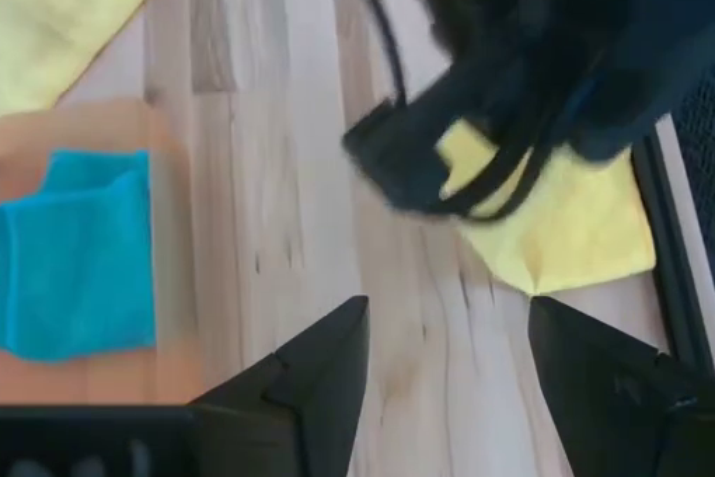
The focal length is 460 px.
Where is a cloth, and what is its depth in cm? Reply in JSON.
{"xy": [63, 309], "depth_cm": 34.1}
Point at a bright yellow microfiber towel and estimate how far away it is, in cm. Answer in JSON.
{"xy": [35, 23], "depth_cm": 40.9}
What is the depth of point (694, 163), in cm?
65.2
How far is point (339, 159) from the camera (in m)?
0.380
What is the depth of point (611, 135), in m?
0.160
